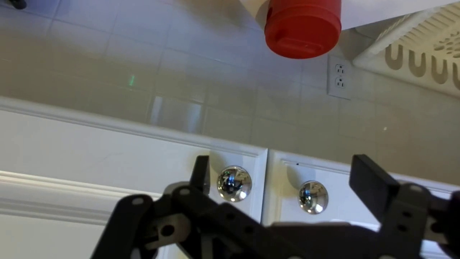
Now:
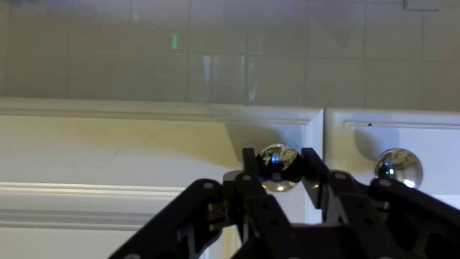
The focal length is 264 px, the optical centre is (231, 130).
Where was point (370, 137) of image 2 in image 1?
[297, 173]
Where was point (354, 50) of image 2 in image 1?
[290, 118]
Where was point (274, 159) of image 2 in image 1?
[230, 178]
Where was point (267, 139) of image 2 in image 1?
[226, 164]
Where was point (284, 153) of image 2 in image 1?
[239, 174]
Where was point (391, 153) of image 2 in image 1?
[309, 184]
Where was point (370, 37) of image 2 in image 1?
[302, 110]
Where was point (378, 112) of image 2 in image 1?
[304, 156]
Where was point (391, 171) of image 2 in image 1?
[309, 197]
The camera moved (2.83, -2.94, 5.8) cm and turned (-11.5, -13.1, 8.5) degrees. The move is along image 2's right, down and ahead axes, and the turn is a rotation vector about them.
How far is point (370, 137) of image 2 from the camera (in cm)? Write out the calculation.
In image 1: (297, 173)
Lens distortion: small
Without the rotation = (297, 173) rotated by (11.5, 13.1, -8.5) degrees = (368, 105)
Shift in y = 105 − 137 = -32 px
Pixels from centre = 105 − 130 = -25 px
Depth = (focal length × move down − pixels from centre × move ahead) / shift = (264 × (-2.94) − (-25) × 5.8) / (-32) = (-776.16 − (-145)) / (-32) = -631.16 / (-32) = 19.7 cm
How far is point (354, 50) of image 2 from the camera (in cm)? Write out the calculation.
In image 1: (290, 118)
Lens distortion: small
Without the rotation = (290, 118) rotated by (11.5, 13.1, -8.5) degrees = (354, 46)
Shift in y = 46 − 50 = -4 px, too small to triangulate
Depth by eye ≈ 52.8 cm
